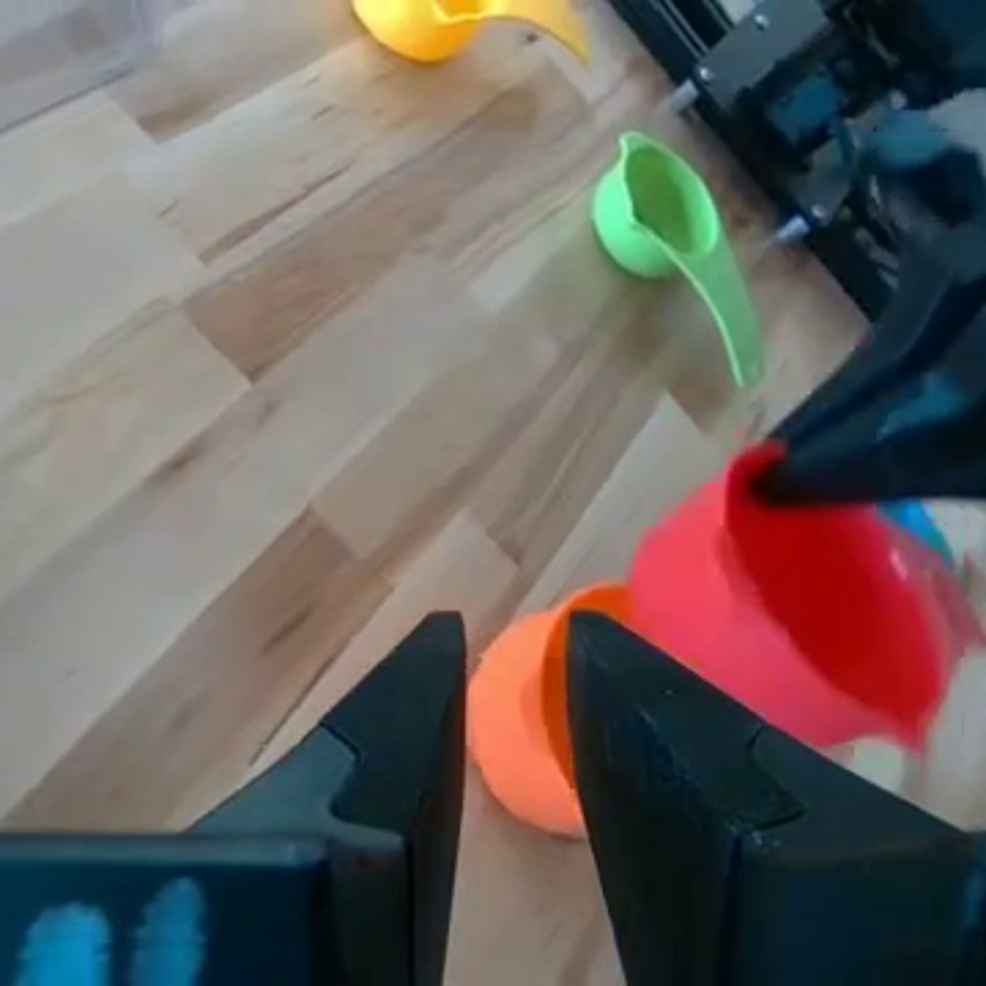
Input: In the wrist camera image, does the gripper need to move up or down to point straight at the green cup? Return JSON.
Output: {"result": "up"}
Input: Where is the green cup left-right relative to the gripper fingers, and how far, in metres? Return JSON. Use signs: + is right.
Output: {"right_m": 0.105}
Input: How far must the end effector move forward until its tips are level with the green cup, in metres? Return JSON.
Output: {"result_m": 0.382}
